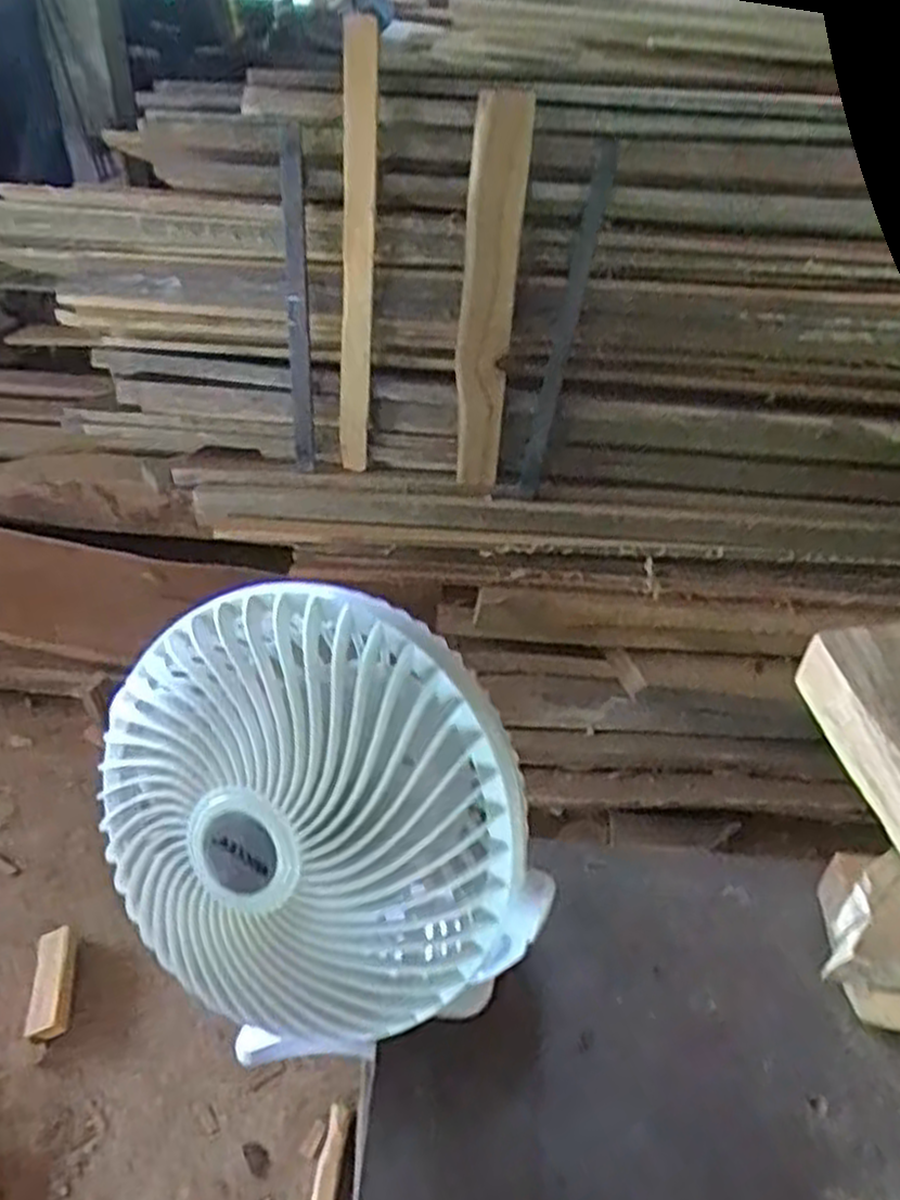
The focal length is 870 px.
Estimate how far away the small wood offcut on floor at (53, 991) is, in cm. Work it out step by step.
Endpoints: (63, 925), (44, 1042)
Physical size ≈ 15.1 cm
Size in the image = √((63 - 44)² + (1042 - 925)²) = 119 px
Distance from the camera = focal length × physical size / size in the image = 870 × 15.1 / 119 = 110.4 cm
